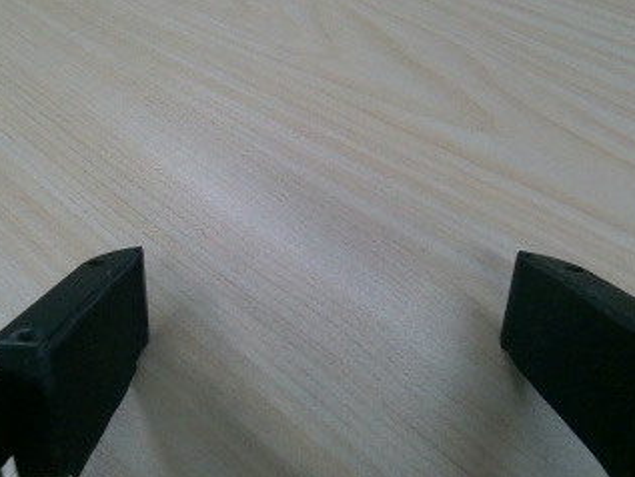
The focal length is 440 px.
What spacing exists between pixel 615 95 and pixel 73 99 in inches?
6.84

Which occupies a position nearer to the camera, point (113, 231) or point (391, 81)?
point (113, 231)

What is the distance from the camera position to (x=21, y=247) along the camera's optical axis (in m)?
0.108

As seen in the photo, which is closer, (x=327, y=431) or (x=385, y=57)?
(x=327, y=431)

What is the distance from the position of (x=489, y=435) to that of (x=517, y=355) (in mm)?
18

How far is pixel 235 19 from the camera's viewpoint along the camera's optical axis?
0.508 feet

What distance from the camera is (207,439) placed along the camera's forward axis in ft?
0.298

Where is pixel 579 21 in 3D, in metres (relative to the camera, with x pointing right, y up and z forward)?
(0.094, 0.078, 0.163)

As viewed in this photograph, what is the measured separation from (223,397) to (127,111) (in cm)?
9.2

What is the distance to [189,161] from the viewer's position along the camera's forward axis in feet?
0.408

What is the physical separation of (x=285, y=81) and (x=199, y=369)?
0.094 m

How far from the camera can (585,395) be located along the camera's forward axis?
6.9 cm

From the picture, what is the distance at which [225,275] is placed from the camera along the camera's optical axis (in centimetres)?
10.9

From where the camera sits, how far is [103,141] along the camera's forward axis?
0.412 ft

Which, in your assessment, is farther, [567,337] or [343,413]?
[343,413]

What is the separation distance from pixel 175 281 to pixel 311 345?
1.47 inches

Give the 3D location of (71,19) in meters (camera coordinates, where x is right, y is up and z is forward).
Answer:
(-0.090, 0.080, 0.150)

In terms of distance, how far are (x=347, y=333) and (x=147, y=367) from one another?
4.7 cm

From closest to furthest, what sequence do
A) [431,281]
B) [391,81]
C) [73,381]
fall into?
[73,381]
[431,281]
[391,81]

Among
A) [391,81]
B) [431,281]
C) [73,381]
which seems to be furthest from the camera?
[391,81]

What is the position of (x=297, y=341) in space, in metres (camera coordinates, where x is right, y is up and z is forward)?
(-0.005, -0.024, 0.102)

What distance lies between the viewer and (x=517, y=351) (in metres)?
0.098

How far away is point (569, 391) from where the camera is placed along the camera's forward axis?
0.073 m
